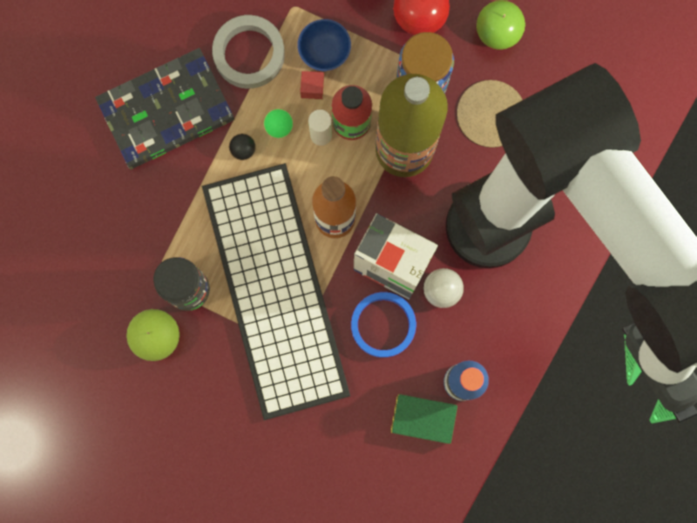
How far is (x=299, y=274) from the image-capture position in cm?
165.1

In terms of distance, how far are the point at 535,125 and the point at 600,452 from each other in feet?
5.168

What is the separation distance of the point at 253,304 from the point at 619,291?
114.9cm

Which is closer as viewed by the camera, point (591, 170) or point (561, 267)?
point (591, 170)

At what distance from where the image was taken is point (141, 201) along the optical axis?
168.3 centimetres

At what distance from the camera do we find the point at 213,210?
1.667 m

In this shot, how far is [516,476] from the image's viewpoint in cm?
246.6

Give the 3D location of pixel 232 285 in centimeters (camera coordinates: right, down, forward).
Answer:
(-17.0, 3.5, 165.2)

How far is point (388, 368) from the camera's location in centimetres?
165.0

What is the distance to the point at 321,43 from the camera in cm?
171.2

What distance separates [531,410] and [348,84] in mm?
1061

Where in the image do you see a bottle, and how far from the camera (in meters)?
(466, 381), 1.510 meters

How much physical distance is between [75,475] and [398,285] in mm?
543

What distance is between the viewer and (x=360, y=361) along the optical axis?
165.1 centimetres

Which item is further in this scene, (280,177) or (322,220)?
(280,177)

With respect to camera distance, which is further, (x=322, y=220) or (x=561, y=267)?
(x=561, y=267)

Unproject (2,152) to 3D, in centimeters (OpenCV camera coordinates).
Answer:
(-52.0, -16.3, 169.3)

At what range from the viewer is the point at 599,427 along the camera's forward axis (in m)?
2.480
